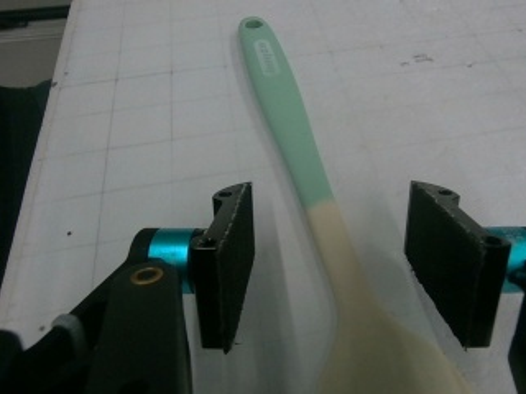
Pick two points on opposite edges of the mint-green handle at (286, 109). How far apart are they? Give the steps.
Actual size ~ 1.5 cm
Endpoints: (267, 117), (302, 103)
Size in the image = sqrt((302 - 267)**2 + (117 - 103)**2) = 38 px
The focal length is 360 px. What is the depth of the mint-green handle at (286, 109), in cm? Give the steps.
Depth = focal length * actual size / size in the image = 360 * 1.5 / 38 = 14.2 cm
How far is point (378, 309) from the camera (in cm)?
10.2
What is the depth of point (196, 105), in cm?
14.6
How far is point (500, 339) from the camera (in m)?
0.090
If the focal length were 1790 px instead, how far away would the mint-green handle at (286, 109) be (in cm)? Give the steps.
Depth = focal length * actual size / size in the image = 1790 * 1.5 / 38 = 70.7 cm
